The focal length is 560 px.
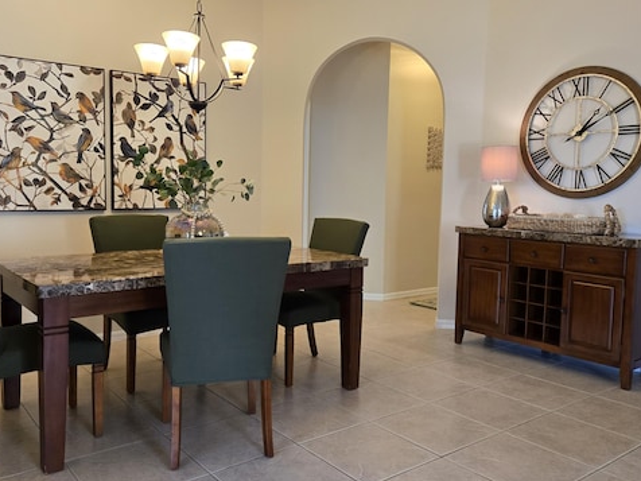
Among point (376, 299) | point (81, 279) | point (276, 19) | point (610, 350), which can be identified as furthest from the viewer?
point (376, 299)

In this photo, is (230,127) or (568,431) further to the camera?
(230,127)

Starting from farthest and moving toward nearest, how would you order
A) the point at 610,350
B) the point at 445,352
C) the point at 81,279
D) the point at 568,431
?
the point at 445,352 > the point at 610,350 > the point at 568,431 > the point at 81,279

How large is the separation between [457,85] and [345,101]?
1473 mm

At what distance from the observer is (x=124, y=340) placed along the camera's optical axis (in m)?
4.15

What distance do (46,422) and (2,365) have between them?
285 mm

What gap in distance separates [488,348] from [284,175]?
2.18 metres

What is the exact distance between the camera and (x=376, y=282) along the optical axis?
18.9ft

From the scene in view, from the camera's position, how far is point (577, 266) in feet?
11.4

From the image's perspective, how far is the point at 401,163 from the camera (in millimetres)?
5704

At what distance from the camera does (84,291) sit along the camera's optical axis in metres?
2.16

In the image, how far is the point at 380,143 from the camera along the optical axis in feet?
18.3

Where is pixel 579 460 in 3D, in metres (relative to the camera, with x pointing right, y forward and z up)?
(1.08, 2.42, -0.92)

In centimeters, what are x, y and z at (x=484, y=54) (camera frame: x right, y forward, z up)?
(128, 440, 145)

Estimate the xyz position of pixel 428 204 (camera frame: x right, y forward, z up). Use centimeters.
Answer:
(115, 600, 39)

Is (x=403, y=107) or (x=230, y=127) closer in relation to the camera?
(x=230, y=127)

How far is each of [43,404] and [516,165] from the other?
333cm

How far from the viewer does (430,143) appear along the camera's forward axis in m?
5.92

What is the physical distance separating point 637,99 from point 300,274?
7.94 feet

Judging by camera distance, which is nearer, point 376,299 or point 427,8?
point 427,8

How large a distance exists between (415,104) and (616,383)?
131 inches

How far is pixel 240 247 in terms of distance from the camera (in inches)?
82.9

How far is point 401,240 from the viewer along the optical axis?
5802mm
